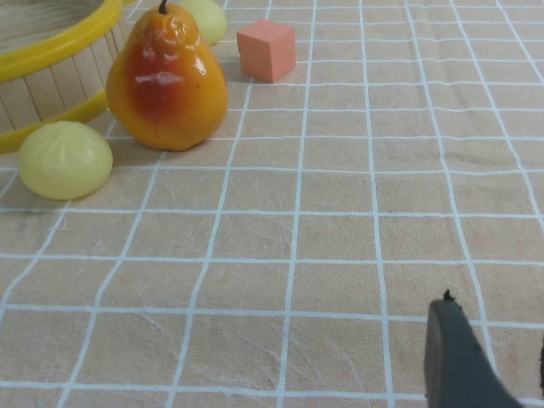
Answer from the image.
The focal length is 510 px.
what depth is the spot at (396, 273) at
Approx. 0.271 meters.

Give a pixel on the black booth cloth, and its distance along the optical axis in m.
I can't find the black booth cloth in this picture.

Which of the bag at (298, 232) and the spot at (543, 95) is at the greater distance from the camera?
I don't see any bag in this image.

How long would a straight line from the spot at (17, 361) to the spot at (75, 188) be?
Approx. 0.114 meters.

